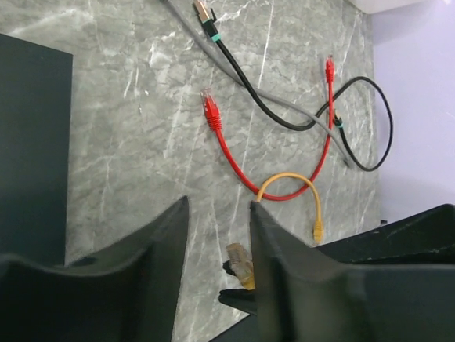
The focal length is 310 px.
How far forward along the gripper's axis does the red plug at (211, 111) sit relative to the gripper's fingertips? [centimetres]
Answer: Roughly 16.3 cm.
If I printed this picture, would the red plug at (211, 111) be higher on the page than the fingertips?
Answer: Yes.
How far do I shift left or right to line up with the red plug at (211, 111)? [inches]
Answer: Left by 0.6 in.
